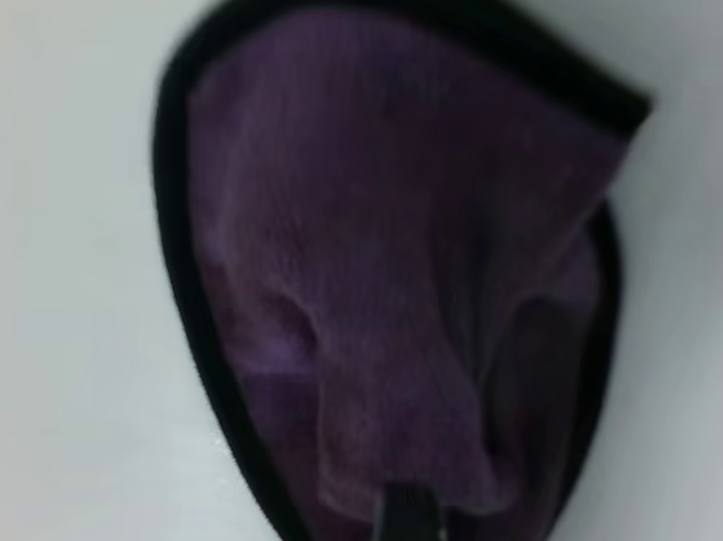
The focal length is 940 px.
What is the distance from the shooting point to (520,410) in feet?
0.797

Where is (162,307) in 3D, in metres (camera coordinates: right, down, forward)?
(-0.052, 0.010, 0.242)

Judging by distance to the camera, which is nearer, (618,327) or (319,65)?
(319,65)

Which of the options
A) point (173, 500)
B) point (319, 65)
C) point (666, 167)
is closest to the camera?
point (319, 65)

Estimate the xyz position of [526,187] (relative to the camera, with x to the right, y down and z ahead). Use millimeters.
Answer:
(39, -20, 227)

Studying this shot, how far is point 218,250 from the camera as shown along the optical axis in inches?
9.04

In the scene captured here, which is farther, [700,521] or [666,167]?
[700,521]

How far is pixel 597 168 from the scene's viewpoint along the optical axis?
0.232 metres

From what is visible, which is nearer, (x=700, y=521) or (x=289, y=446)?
(x=289, y=446)

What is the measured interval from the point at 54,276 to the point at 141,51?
6.2cm

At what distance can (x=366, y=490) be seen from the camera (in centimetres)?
21.1

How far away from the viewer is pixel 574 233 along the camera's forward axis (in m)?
0.236

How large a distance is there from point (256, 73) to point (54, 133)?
0.169ft

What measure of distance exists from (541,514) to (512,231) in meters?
0.079

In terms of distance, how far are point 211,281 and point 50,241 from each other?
4.2 centimetres

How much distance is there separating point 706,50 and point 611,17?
25mm

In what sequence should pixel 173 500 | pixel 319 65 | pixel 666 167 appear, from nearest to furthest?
pixel 319 65, pixel 666 167, pixel 173 500

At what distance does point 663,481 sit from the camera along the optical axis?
27.2 cm

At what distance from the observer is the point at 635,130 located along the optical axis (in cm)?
23.4

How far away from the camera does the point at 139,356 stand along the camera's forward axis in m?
0.247

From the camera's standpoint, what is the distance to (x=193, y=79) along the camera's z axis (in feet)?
0.730

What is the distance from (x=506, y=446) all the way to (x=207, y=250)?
9.0 centimetres

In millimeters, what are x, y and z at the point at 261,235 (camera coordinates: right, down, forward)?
(-23, -8, 215)
